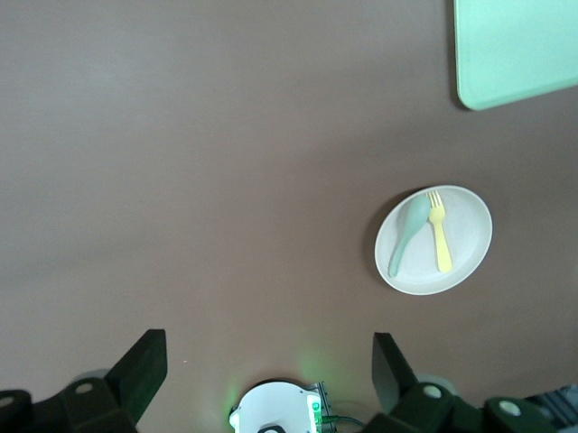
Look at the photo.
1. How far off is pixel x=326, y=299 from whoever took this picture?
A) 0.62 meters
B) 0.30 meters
A
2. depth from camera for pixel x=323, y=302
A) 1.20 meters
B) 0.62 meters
B
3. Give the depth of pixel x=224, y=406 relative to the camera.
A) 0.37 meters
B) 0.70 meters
B
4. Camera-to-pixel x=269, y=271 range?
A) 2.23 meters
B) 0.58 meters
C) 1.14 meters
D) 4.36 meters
B
